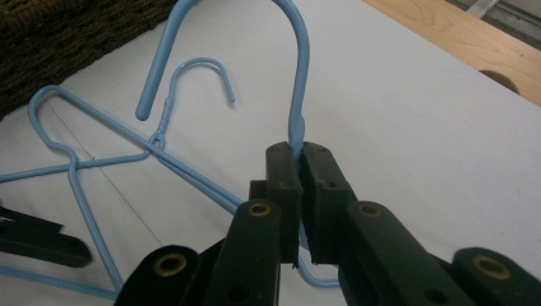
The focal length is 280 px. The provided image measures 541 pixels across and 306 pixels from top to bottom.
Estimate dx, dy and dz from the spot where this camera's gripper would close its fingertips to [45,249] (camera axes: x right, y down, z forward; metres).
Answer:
(-0.104, 0.035, 0.004)

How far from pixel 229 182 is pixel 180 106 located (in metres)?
0.081

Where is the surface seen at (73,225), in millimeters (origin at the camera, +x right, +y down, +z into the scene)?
(-137, 50, 191)

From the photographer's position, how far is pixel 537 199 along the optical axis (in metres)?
0.205

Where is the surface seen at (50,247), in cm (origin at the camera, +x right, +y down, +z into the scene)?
(-9.4, 4.1, 11.8)

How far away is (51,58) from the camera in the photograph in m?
0.223

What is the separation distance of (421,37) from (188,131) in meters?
0.240

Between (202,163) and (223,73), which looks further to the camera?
(223,73)

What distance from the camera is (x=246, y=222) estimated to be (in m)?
0.065

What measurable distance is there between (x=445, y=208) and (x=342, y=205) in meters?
0.167

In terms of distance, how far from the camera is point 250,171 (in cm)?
21.1

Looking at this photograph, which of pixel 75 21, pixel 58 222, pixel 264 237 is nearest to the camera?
pixel 264 237

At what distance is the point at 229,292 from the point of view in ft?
0.156

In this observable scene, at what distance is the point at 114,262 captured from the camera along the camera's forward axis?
0.598ft

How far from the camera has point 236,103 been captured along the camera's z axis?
0.774 ft

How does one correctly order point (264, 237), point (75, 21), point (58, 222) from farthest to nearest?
point (75, 21) → point (58, 222) → point (264, 237)

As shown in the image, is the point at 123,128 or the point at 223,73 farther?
the point at 223,73

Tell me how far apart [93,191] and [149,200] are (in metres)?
0.043

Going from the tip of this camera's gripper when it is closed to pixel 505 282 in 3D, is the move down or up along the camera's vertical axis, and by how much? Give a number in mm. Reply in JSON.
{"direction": "down", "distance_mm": 18}

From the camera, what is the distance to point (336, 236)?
77 mm

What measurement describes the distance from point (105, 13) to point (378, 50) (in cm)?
24.4

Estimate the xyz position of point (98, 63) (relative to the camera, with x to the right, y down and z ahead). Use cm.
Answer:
(-15.5, -8.1, 25.0)

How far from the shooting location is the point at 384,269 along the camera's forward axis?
5.2 centimetres

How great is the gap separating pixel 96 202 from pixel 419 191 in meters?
0.237

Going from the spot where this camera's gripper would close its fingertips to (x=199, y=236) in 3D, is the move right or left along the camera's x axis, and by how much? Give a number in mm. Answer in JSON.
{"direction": "left", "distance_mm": 57}

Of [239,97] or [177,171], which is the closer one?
[177,171]

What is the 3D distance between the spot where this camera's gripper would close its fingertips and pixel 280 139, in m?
0.112
